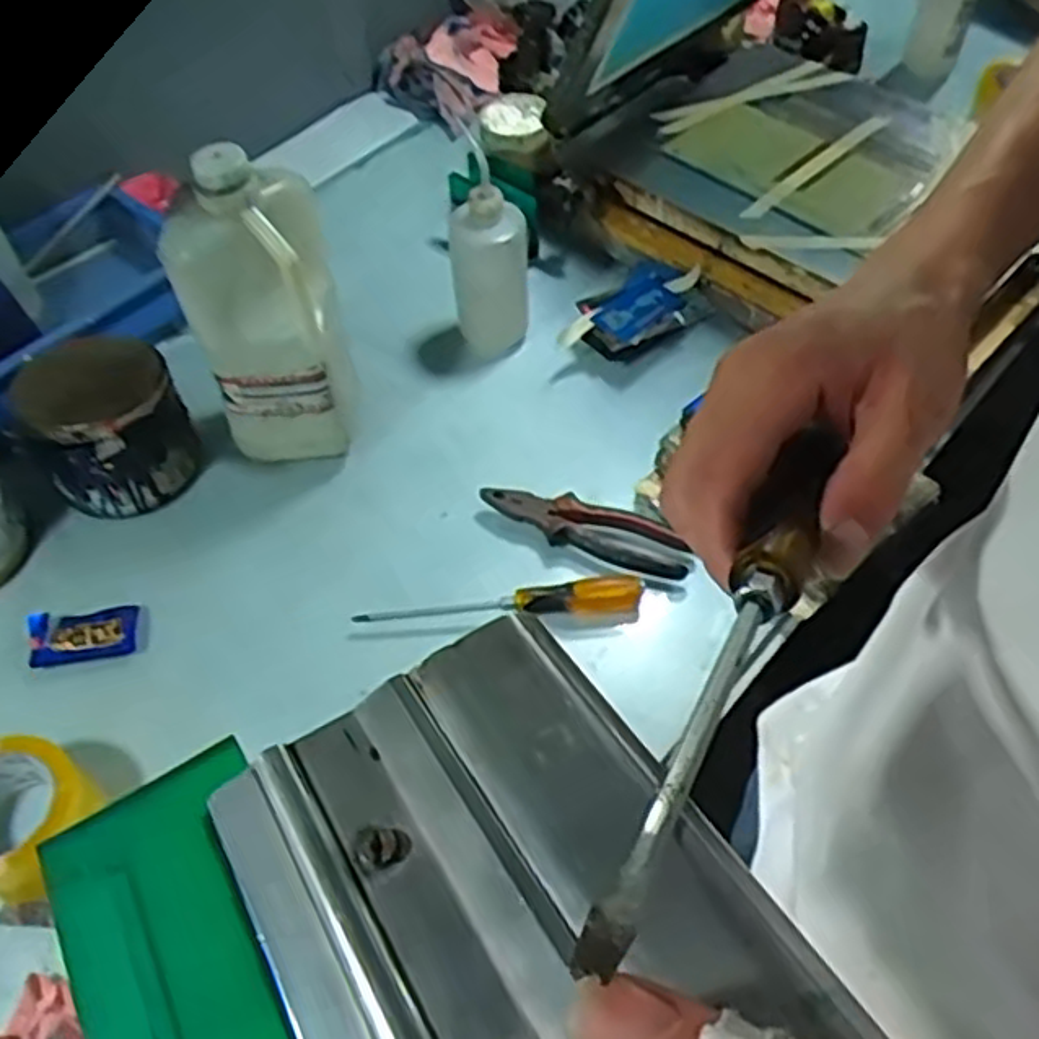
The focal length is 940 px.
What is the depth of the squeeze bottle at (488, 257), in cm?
93.0
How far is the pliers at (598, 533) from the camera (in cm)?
83.1
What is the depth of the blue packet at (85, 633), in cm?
80.3
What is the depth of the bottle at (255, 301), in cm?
81.0
